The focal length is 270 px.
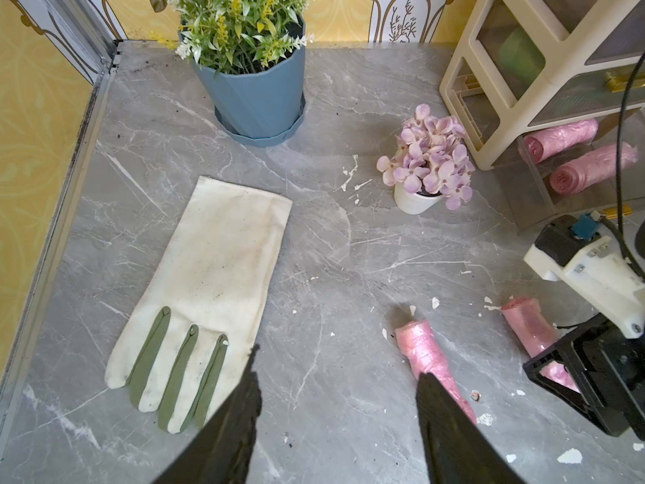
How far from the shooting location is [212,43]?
250mm

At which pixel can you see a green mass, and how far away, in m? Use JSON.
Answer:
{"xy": [522, 54], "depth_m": 0.286}

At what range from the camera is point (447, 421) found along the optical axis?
0.07m

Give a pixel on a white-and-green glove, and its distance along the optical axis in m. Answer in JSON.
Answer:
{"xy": [204, 284], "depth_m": 0.318}

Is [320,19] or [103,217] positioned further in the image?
[320,19]

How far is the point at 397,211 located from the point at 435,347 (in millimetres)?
165

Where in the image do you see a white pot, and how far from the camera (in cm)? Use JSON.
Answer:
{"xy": [415, 202], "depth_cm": 32.2}

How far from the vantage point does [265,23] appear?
248 mm

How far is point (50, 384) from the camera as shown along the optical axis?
295 mm

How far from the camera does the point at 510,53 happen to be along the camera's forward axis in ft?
0.99

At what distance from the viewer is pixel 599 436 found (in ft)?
0.90

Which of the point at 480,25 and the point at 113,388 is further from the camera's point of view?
the point at 480,25

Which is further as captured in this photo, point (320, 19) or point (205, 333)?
point (320, 19)

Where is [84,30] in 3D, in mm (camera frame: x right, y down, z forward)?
(-379, -315, 441)

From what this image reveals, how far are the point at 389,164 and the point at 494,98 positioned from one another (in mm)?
157

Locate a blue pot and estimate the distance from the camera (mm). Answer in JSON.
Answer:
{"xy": [260, 84], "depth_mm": 281}

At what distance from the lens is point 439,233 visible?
350 millimetres

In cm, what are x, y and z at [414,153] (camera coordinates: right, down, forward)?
(9.5, -8.5, 27.1)

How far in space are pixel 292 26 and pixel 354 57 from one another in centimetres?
22.7

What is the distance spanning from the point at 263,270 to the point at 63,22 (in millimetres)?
478

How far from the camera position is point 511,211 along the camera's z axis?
36.1cm
